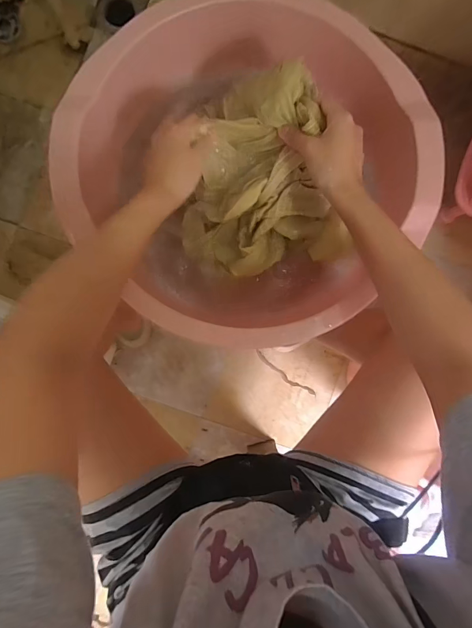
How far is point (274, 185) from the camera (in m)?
0.38
